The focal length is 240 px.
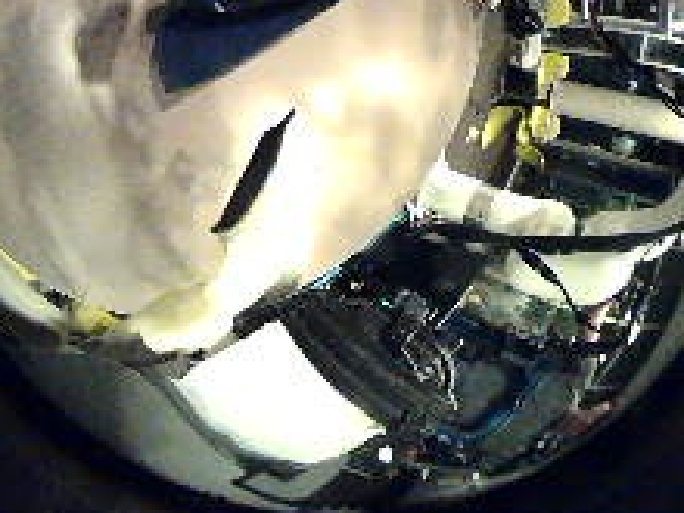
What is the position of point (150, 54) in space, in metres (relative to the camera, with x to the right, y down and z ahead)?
(-0.133, -0.104, 0.088)

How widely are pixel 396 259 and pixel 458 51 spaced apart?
0.455 metres

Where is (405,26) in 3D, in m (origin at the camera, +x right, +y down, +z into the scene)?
(0.080, -0.243, 0.171)

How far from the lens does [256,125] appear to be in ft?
0.548

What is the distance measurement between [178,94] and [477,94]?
2546 millimetres

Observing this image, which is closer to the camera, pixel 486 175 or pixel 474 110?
pixel 474 110

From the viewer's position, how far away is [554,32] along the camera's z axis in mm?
1660

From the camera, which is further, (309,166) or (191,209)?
(309,166)

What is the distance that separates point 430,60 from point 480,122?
8.313 feet

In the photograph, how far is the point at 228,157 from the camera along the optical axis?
174mm

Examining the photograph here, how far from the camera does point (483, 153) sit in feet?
8.427

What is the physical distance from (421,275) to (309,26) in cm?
50.9

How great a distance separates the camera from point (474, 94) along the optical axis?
170.1cm

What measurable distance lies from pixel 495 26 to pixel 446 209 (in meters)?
2.611

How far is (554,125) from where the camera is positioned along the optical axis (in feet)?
7.751

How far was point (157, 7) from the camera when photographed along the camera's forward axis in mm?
66

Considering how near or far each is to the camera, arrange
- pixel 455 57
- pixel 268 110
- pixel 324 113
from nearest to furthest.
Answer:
pixel 268 110 → pixel 324 113 → pixel 455 57

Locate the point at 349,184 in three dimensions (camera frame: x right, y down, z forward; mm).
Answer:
(9, -82, 278)

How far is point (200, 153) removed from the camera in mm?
159

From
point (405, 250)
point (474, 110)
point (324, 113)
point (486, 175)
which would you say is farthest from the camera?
point (486, 175)

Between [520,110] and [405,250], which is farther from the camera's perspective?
[520,110]

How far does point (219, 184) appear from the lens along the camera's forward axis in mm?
187

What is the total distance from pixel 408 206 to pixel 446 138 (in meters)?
0.178
